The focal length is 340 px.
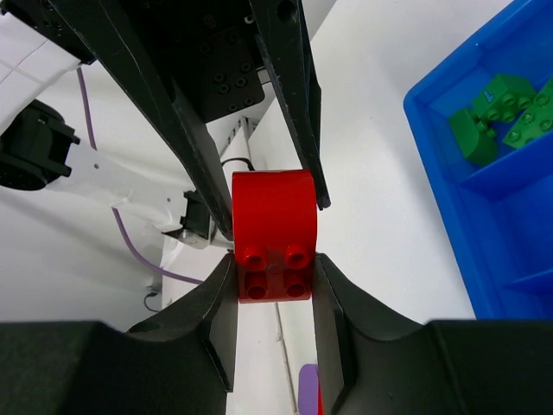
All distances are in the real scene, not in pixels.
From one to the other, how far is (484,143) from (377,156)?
152mm

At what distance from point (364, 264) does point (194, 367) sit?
1.191ft

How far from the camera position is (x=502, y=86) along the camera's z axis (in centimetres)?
26.8

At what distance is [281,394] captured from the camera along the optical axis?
0.477 meters

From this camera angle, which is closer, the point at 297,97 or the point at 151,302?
the point at 297,97

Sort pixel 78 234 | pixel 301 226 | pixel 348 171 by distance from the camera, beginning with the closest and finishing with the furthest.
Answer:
pixel 301 226
pixel 348 171
pixel 78 234

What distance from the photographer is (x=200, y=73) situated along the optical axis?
0.561 feet

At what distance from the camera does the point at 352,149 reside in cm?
47.2

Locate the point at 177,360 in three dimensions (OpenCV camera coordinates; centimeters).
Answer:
(-1.7, 2.4, 5.4)

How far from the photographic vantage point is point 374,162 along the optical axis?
1.411ft

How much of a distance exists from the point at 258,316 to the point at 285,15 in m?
0.510

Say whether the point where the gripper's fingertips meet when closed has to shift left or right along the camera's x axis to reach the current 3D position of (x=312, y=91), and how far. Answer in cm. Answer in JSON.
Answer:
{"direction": "right", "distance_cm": 1.9}

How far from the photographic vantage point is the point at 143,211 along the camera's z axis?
1.673 feet

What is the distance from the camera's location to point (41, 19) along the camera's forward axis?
219 mm

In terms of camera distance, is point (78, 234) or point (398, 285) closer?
point (398, 285)

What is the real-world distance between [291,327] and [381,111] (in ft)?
1.068

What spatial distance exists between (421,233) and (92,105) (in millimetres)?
764

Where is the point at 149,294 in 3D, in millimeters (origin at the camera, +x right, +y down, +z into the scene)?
(-566, 350, 1432)

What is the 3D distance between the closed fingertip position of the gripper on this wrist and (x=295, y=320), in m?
0.372

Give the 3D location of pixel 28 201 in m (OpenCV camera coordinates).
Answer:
(-0.751, -0.031, 0.990)

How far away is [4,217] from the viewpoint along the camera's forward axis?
100.3 cm

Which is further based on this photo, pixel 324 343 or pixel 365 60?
pixel 365 60

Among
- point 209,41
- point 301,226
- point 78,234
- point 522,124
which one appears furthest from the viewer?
point 78,234

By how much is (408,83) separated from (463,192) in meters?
0.209

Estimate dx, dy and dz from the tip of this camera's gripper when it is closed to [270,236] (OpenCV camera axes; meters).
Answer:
(-0.002, -0.012, -0.021)

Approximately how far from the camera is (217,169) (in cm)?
16.3

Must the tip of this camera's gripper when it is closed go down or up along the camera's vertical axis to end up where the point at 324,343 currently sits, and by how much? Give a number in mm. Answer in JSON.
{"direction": "down", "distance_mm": 20}
